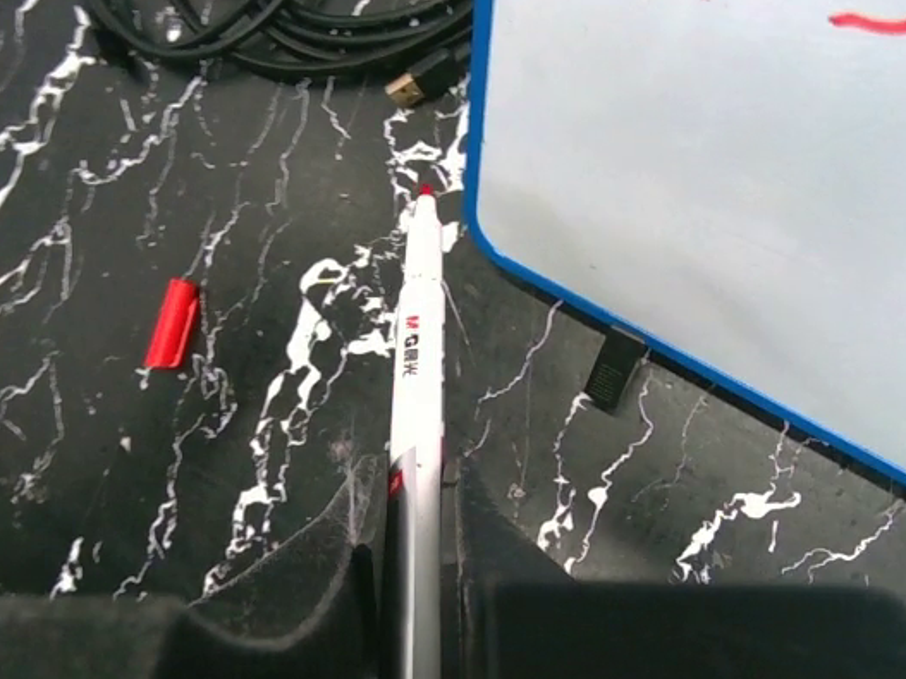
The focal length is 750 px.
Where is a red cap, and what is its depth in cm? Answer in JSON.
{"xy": [181, 298], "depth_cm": 33.5}
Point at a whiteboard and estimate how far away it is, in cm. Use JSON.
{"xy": [824, 165], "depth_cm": 18.2}
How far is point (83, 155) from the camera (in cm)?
36.7
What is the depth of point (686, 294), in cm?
23.6
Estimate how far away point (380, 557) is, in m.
0.100
